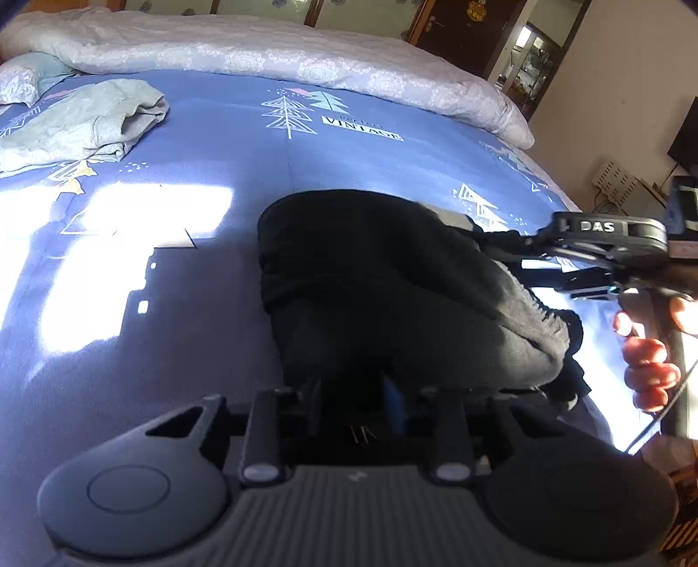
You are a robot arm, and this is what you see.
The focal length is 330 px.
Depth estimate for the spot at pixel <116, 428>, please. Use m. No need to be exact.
0.14 m

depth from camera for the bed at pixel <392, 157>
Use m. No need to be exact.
0.50 m

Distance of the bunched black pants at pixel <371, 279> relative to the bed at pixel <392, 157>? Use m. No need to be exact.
0.40 m

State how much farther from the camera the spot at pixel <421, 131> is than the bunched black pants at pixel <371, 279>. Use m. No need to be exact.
0.49 m

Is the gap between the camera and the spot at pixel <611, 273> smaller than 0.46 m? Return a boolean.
true

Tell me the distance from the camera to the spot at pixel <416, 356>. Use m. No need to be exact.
0.15 m

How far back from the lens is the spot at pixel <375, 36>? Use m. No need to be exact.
1.11 m

